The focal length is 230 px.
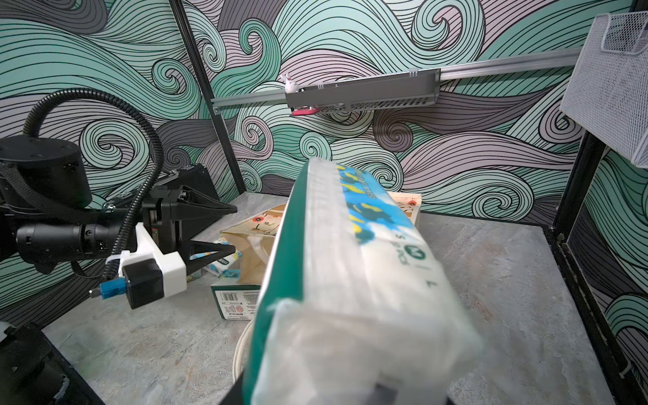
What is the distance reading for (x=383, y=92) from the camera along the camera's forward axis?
0.538 m

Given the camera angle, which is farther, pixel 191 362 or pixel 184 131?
pixel 184 131

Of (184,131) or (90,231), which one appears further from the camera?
(184,131)

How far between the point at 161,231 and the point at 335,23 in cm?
67.0

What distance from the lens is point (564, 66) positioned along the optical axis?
48.4cm

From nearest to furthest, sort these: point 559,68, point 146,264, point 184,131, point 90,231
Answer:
point 146,264 → point 90,231 → point 559,68 → point 184,131

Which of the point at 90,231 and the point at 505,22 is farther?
the point at 505,22

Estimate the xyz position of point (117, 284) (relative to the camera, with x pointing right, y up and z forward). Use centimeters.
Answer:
(-20.1, -7.4, 21.4)

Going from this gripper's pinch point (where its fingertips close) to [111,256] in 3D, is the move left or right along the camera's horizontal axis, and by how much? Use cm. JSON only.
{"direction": "left", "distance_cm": 23.5}

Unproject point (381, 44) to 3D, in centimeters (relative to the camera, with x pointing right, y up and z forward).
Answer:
(14.2, 40.1, 62.9)

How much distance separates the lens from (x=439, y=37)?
567mm

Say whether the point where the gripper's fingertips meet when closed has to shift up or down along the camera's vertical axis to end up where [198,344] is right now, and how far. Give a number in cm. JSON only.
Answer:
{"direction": "down", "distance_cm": 22.4}

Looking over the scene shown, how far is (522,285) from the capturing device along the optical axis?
0.488m

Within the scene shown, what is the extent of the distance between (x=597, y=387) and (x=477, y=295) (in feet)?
0.601

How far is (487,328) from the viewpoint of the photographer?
1.391 ft

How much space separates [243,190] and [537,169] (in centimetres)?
112.5

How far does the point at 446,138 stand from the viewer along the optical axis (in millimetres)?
658

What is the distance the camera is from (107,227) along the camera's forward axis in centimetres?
27.0

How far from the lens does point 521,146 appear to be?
58.6cm

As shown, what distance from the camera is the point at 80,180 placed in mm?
256

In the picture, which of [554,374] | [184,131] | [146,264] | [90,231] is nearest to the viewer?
[146,264]

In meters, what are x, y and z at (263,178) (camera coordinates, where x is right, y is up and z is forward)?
(-0.310, 0.096, 1.060)

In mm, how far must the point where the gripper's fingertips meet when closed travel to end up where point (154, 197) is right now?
296

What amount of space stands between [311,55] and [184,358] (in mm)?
802

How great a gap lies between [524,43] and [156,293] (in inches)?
30.92

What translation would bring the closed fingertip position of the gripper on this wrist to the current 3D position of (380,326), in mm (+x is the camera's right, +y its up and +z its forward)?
(13, 18, -32)

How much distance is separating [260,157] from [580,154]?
3.346 ft
